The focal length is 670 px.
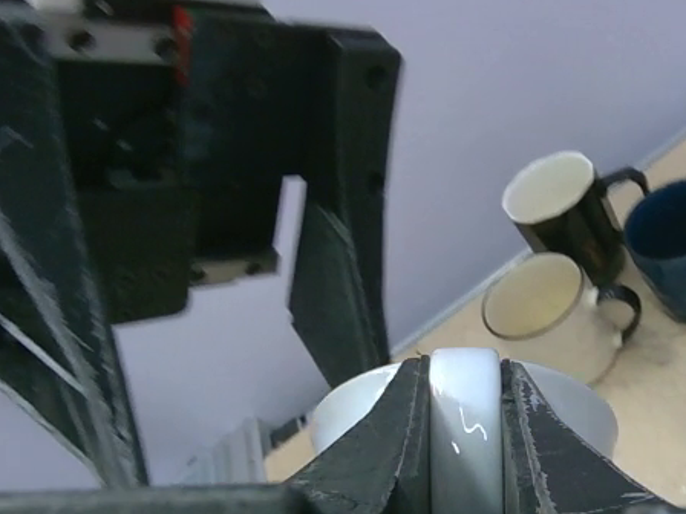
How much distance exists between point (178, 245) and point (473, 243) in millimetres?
546

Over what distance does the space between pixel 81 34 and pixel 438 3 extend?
48.4cm

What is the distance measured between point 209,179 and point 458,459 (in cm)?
13.1

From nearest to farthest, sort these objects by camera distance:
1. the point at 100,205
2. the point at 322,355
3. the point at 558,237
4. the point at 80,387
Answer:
the point at 80,387 < the point at 100,205 < the point at 322,355 < the point at 558,237

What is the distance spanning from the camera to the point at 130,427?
0.166 m

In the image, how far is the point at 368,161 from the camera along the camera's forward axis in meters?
0.208

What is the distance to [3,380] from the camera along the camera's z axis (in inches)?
7.86

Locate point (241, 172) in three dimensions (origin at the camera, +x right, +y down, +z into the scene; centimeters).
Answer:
(-3.0, -2.6, 21.5)

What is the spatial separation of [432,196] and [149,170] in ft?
1.670

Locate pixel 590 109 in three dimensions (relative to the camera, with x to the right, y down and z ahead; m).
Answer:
(0.261, -0.158, 0.678)

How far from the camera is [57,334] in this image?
6.64 inches

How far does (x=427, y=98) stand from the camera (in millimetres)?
647

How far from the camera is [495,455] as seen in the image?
0.108 m

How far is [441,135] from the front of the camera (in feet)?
2.187

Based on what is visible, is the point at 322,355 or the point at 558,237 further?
the point at 558,237

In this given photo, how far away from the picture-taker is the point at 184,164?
20.4 centimetres

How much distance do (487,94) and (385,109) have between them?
480 millimetres

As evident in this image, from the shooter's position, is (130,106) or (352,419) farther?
(130,106)

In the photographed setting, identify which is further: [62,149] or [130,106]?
[130,106]

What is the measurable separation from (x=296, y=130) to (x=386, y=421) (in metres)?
0.130

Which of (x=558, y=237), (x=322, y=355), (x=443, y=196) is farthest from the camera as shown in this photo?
(x=443, y=196)

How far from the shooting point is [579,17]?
633mm

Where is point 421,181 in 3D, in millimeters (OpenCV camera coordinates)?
(82, -78, 685)
